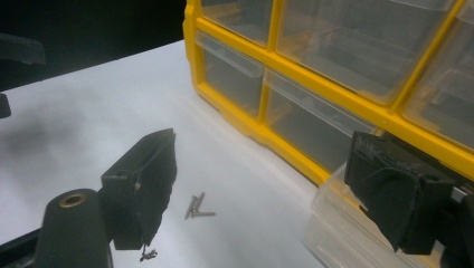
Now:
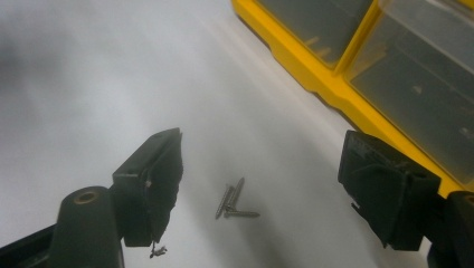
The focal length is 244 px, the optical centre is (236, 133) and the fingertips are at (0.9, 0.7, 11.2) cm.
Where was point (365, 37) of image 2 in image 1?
[268, 99]
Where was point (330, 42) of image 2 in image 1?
[255, 105]
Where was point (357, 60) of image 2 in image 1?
[269, 113]
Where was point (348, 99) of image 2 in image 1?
[270, 138]
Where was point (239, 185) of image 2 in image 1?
[200, 196]
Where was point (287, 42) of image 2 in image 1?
[230, 108]
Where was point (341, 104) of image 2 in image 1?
[266, 141]
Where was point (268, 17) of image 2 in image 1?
[218, 94]
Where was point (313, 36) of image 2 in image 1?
[246, 102]
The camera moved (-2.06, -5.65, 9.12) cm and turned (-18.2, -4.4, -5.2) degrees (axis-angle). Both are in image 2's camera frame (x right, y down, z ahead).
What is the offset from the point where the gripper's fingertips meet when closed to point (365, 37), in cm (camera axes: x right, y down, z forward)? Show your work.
Same point in image 1: (268, 99)
Lens distortion: small
With the camera's turn undone = (268, 99) rotated by (18.2, 4.4, 5.2) degrees = (299, 17)
Parallax in x = 299 − 365 = -66 px
Pixels from centre = 299 − 236 = 63 px
Depth = (focal length × move right − pixels from centre × move ahead) / parallax = (244 × (-2.06) − 63 × 9.12) / (-66) = (-502.64 − 574.56) / (-66) = -1077.2 / (-66) = 16.3 cm
Right of the camera = (x − centre x) × depth / focal length = (365 − 236) × 16.3 / 244 = 8.6 cm
Down from the camera = (y − centre y) × depth / focal length = (37 − 133) × 16.3 / 244 = -6.4 cm
Offset = (right, down, depth) − fingertips = (8.6, -6.4, 16.3) − (0.9, 0.7, 11.2) = (7.7, -7.1, 5.1) cm
Would closing now pinch that exact spot? no
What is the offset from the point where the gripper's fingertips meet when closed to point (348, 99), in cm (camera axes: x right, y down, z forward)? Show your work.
Same point in image 1: (270, 138)
Lens distortion: small
With the camera's turn undone = (270, 138) rotated by (18.2, 4.4, 5.2) degrees = (294, 62)
Parallax in x = 294 − 348 = -54 px
Pixels from centre = 294 − 236 = 58 px
Depth = (focal length × move right − pixels from centre × move ahead) / parallax = (244 × (-2.06) − 58 × 9.12) / (-54) = (-502.64 − 528.96) / (-54) = -1031.6 / (-54) = 19.1 cm
Right of the camera = (x − centre x) × depth / focal length = (348 − 236) × 19.1 / 244 = 8.8 cm
Down from the camera = (y − centre y) × depth / focal length = (99 − 133) × 19.1 / 244 = -2.7 cm
Offset = (right, down, depth) − fingertips = (8.8, -2.7, 19.1) − (0.9, 0.7, 11.2) = (7.9, -3.4, 7.9) cm
Would closing now pinch that exact spot? no
